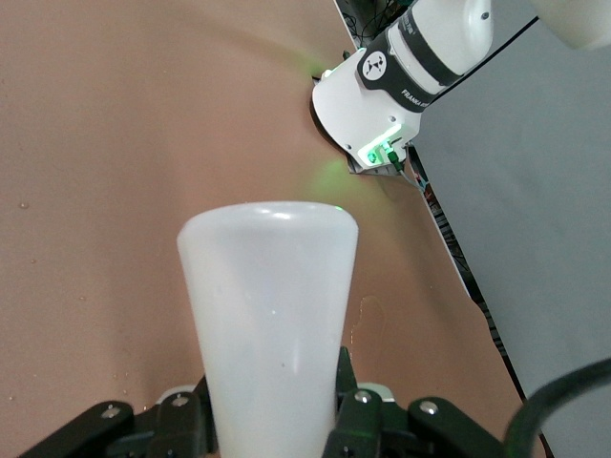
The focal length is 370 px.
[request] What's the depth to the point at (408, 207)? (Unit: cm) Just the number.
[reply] 64.3
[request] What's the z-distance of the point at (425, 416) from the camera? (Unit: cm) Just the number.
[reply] 10.4
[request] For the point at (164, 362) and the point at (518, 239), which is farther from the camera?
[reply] point at (518, 239)
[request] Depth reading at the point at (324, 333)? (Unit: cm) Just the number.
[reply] 12.2
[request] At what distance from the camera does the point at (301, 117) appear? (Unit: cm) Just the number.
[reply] 54.2
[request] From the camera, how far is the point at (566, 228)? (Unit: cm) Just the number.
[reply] 102.9
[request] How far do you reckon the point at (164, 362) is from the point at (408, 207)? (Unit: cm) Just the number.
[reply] 48.1
